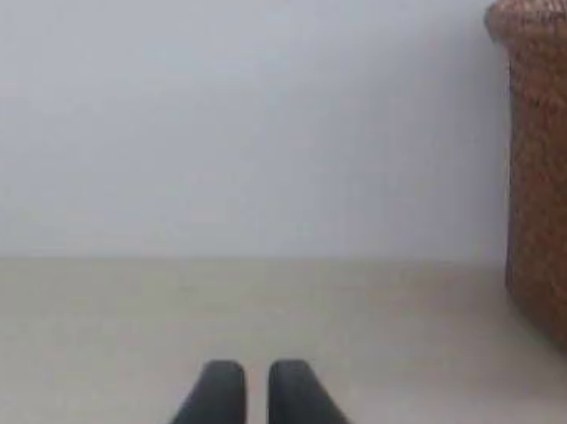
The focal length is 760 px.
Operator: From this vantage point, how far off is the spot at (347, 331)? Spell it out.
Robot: twenty-two inches
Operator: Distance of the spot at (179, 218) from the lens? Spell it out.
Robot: twenty-six inches
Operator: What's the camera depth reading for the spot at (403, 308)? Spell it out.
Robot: twenty-four inches
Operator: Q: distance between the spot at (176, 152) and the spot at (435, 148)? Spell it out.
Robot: nine inches
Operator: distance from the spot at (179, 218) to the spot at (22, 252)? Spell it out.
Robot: six inches
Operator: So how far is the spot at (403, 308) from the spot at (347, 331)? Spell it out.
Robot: two inches
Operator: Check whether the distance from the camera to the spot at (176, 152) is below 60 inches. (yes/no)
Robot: yes
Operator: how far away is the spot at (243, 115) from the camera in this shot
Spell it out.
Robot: twenty-five inches
